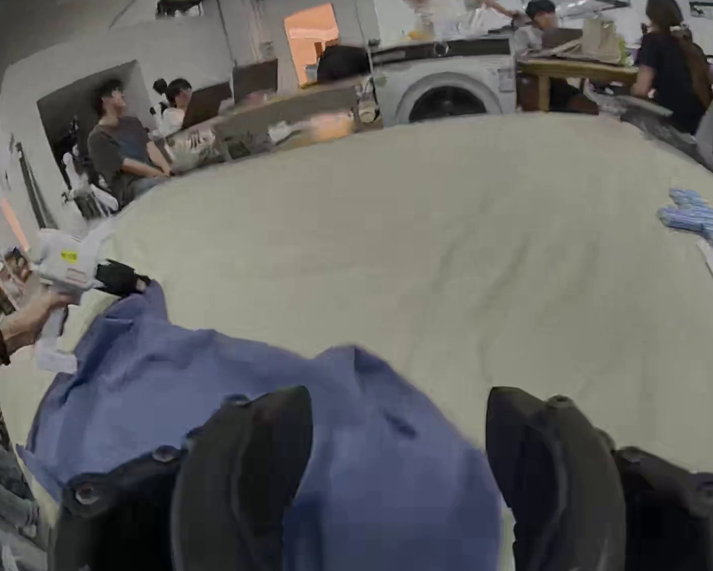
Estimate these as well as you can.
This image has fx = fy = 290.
whats closer to the camera the spot at pixel (336, 26) or the spot at pixel (624, 209)
Use a full sentence. -> In this photo, of the spot at pixel (336, 26) and the spot at pixel (624, 209), the one closer to the camera is the spot at pixel (624, 209).
In three-dimensional space, how far apart are the spot at pixel (359, 291) and the spot at pixel (297, 210) (cm)? Round it. Use a full sentence. -> A straight line from the spot at pixel (359, 291) to the spot at pixel (297, 210) would be 25cm long.
Estimate the depth separation of the spot at pixel (332, 37) relative to the spot at pixel (359, 291). (in cm) Round it. Use a full sentence. -> In this image, the spot at pixel (332, 37) is behind the spot at pixel (359, 291) by roughly 409cm.
Could you figure out which of the spot at pixel (569, 246) and the spot at pixel (176, 295) is farther away? Use a full sentence. -> Comparing the spot at pixel (569, 246) with the spot at pixel (176, 295), the object at greater depth is the spot at pixel (176, 295).
What is the depth value of the spot at pixel (297, 210) (cm)? Round it. Use a full sentence. -> The spot at pixel (297, 210) lies at roughly 47cm from the camera.
Straight-line distance, the spot at pixel (176, 295) to the spot at pixel (332, 37) (cm)? Round it. Use a full sentence. -> The Euclidean distance from the spot at pixel (176, 295) to the spot at pixel (332, 37) measures 636cm.
For the log: distance between the spot at pixel (569, 246) and the spot at pixel (624, 209) (cm)? Round it. Use a full sentence. -> The vector from the spot at pixel (569, 246) to the spot at pixel (624, 209) has a length of 14cm.
